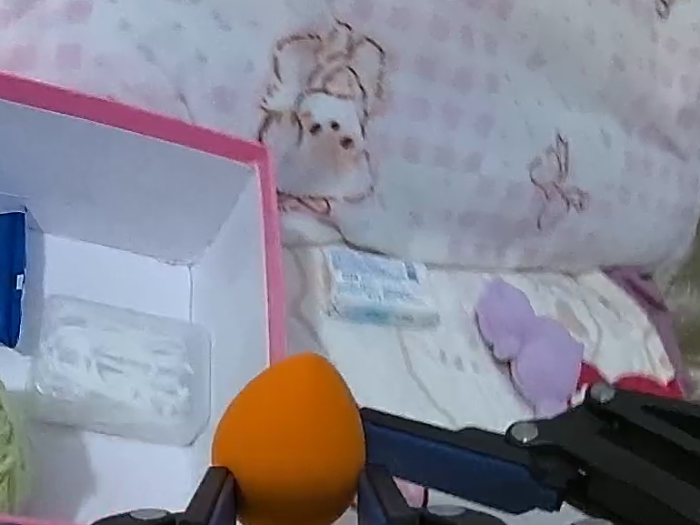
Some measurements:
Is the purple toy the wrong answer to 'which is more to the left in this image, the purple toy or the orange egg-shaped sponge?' yes
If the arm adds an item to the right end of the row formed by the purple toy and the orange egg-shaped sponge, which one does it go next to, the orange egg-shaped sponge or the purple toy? the purple toy
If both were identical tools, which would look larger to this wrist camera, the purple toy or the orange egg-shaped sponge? the orange egg-shaped sponge
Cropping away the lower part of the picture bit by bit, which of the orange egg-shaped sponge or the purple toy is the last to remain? the purple toy
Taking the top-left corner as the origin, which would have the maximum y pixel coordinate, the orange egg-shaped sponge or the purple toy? the orange egg-shaped sponge
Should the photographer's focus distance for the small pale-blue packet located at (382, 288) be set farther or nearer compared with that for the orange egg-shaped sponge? farther
